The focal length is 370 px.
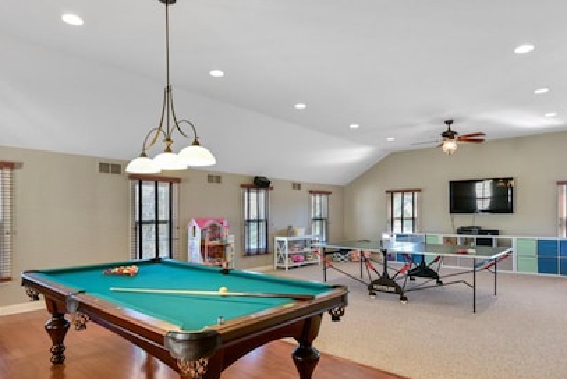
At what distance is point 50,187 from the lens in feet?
17.3

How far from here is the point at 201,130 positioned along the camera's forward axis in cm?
619

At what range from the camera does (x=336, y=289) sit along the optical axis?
8.31 feet

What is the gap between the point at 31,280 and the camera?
2.98m

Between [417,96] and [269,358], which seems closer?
[269,358]

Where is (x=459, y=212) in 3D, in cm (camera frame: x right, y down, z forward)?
(428, 59, 910)

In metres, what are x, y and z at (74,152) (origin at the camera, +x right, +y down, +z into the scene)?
(-3.15, -0.54, 5.51)

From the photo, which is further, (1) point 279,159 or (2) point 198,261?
(1) point 279,159

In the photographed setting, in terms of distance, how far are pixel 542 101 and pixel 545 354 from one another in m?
3.85

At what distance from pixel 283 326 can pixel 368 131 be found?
6.19 m

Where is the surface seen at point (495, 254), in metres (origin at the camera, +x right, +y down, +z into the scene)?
(2.97, 0.93, 5.22)

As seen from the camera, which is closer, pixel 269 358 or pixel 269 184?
pixel 269 358

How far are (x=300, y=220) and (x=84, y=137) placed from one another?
224 inches

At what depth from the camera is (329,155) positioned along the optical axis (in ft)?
30.0

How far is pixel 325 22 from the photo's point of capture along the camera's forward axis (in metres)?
3.28

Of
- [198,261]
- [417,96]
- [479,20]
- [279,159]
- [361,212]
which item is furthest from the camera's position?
[361,212]

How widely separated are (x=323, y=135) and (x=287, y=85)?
3248 millimetres

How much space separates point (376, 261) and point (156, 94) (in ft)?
22.9

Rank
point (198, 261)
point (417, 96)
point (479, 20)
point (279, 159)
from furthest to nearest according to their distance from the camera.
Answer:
point (279, 159)
point (198, 261)
point (417, 96)
point (479, 20)

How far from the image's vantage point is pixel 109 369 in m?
3.08

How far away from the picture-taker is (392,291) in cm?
596

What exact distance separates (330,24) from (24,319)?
499 cm

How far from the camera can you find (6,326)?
424 centimetres
